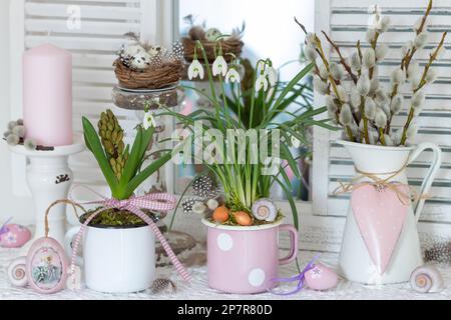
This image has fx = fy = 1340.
Prompt: What is the true length of the pink pillar candle, not its size in pixels?
Response: approx. 14 cm

Prompt: How broad is the pink polka dot enamel mug?
Response: approx. 12 cm

Prompt: For a two-finger grasp, how wide is the pink pillar candle?
Response: approx. 7 cm

Prompt: How big is the white enamel jug at [409, 232] along its longest side?
Response: approx. 18 cm

